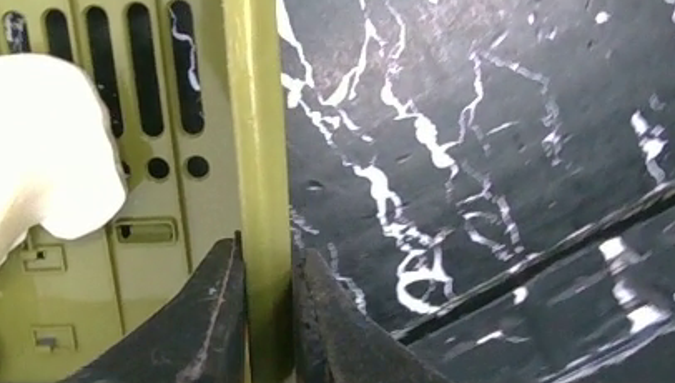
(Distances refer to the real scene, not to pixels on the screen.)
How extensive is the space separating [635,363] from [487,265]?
112 millimetres

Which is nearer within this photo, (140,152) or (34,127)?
(34,127)

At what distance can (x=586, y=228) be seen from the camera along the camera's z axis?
380 millimetres

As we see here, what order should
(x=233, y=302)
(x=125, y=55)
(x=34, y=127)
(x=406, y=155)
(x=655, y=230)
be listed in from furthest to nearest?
(x=655, y=230) > (x=406, y=155) > (x=125, y=55) > (x=34, y=127) > (x=233, y=302)

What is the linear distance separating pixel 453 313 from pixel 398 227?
60mm

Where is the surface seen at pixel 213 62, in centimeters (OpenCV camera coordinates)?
(-4.9, -5.1, 27.9)

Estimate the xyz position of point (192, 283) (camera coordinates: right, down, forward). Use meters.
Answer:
(-0.023, 0.015, 0.114)

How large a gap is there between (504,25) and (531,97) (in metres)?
0.038

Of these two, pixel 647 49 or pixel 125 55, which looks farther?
pixel 647 49

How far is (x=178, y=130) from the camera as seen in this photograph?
283mm

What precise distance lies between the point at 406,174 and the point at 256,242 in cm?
23.4

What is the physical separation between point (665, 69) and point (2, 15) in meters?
0.300

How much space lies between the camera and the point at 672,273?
0.399m

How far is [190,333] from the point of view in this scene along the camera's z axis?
0.302 feet

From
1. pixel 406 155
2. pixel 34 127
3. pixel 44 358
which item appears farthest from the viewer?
pixel 406 155

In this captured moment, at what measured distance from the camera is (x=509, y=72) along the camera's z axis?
0.344 meters

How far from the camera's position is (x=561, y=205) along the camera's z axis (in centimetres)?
37.3

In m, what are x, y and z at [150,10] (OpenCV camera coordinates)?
(-0.071, -0.068, 0.265)

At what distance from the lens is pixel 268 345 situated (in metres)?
0.127

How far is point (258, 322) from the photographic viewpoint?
0.125 metres

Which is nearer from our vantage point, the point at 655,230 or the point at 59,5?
the point at 59,5

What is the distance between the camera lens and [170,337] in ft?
0.298

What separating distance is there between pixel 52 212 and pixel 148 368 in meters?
0.207
